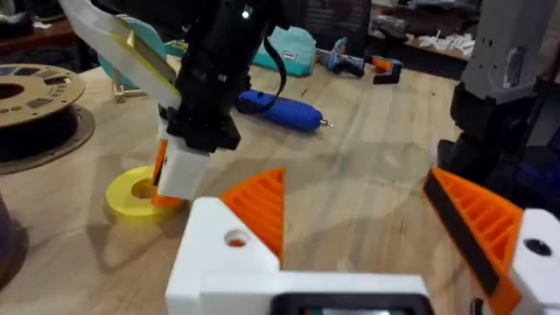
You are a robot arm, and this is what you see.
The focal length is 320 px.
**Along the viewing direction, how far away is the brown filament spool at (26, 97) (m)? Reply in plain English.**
Seen from the camera, the brown filament spool at (26, 97) lies at a depth of 0.418 meters.

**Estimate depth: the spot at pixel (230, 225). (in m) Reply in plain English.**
Along the camera's viewing axis, the spot at pixel (230, 225) is 0.137 meters out.

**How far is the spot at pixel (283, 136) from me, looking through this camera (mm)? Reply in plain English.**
The camera sees the spot at pixel (283, 136) at a depth of 538 millimeters.

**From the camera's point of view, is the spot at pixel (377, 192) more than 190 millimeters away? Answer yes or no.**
Yes

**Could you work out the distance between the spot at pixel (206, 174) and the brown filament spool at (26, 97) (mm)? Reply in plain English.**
The actual distance between the spot at pixel (206, 174) and the brown filament spool at (26, 97) is close to 255 millimeters.

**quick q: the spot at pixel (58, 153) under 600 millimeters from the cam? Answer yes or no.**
Yes

